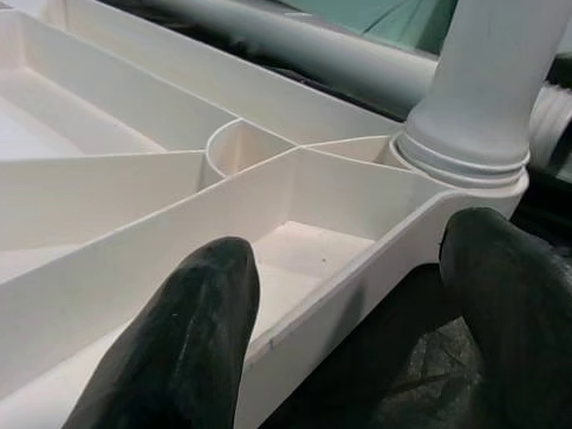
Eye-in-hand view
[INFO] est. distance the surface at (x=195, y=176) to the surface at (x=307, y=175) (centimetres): 4
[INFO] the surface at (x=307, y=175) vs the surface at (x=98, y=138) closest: surface at (x=307, y=175)
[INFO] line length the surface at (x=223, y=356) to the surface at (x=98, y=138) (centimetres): 20
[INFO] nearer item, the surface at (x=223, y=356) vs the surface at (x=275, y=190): surface at (x=223, y=356)
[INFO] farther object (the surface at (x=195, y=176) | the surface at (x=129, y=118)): surface at (x=129, y=118)
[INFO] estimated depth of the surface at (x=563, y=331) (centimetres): 6
